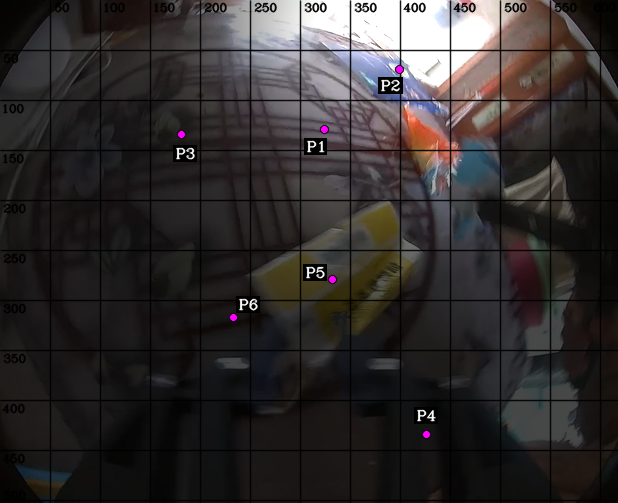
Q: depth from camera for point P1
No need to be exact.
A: 0.23 m.
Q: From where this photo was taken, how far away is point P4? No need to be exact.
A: 0.16 m.
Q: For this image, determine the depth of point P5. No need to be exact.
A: 0.13 m.
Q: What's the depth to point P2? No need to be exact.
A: 0.42 m.
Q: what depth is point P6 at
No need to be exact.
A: 0.14 m.
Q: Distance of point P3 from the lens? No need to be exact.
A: 0.17 m.
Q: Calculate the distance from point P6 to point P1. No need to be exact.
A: 0.21 m.
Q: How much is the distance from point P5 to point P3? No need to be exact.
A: 0.17 m.
